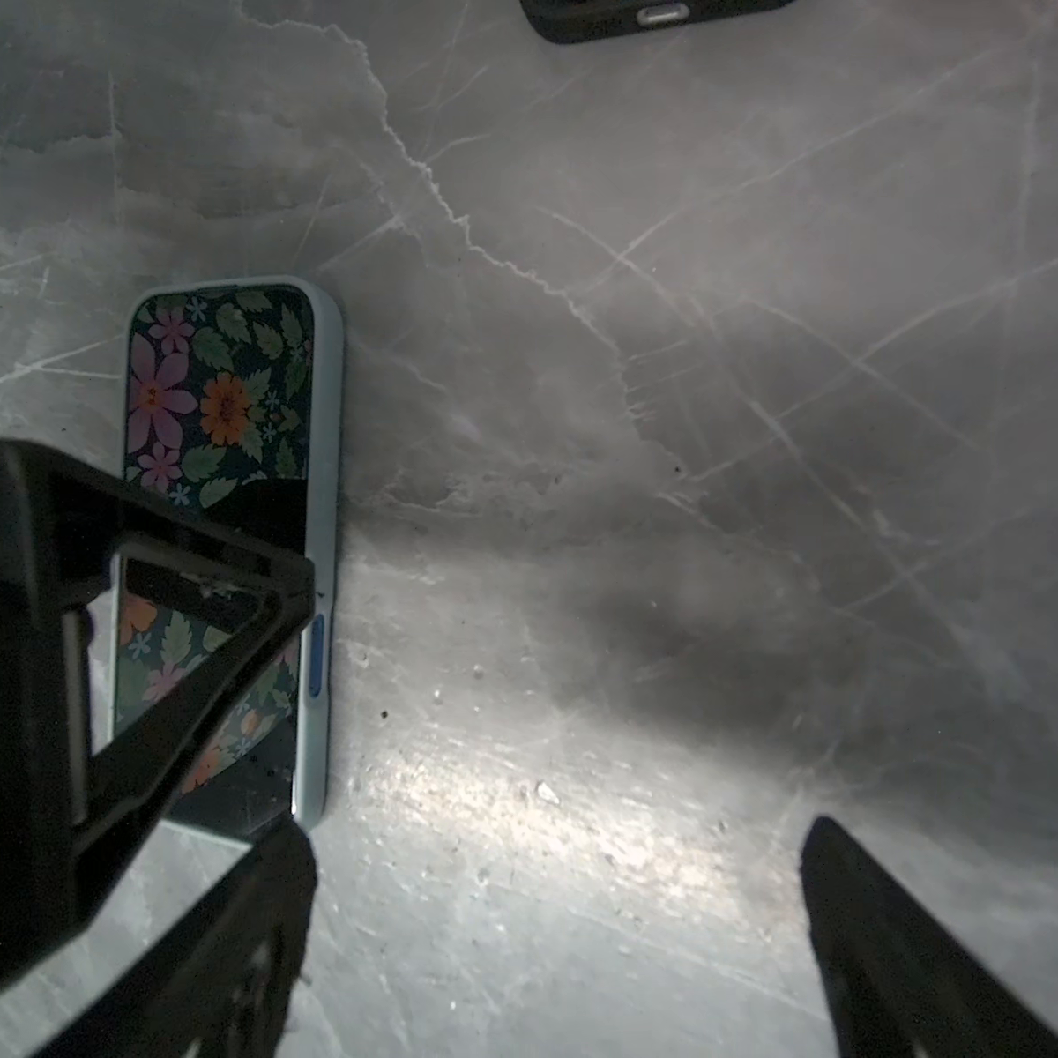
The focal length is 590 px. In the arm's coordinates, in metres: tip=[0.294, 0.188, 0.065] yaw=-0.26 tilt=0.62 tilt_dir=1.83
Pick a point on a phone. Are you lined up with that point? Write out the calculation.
Phone: at (237, 346)
Where the gripper would land if it went straight down: (616, 743)
Gap right in the image ≈ -0.109 m
Gap up in the image ≈ 0.102 m
Image right, in the arm's axes = (cos(yaw), sin(yaw)) = (cos(-0.26), sin(-0.26)) = (0.966, -0.257)
Image up, in the arm's axes = (-sin(yaw), cos(yaw)) = (0.257, 0.966)
Move = gap right × image right + gap up × image up = -0.109 × (0.966, -0.257) + 0.102 × (0.257, 0.966) = (-0.079, 0.127) m
New position = tip + move = (0.294, 0.188) + (-0.079, 0.127) = (0.215, 0.315) m
Length of the move = √((-0.079)² + 0.127²) = 0.150 m
Lined up (within 0.02 m)? 0.150 ≥ 0.02, so no
